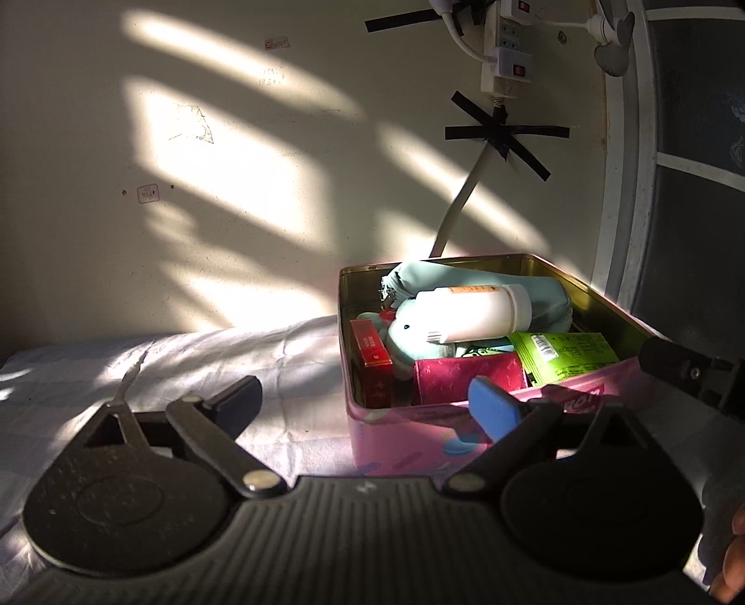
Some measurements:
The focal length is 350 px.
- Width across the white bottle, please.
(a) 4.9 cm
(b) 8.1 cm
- (a)
